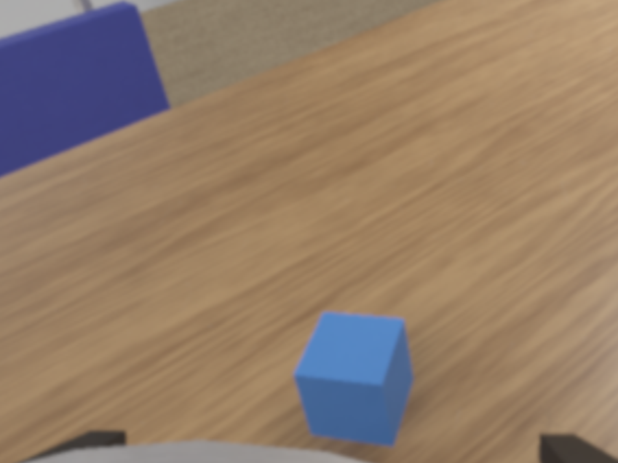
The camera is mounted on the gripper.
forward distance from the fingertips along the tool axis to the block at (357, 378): 0.086 m.
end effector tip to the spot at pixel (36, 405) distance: 0.202 m.
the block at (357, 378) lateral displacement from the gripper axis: 0.003 m right.
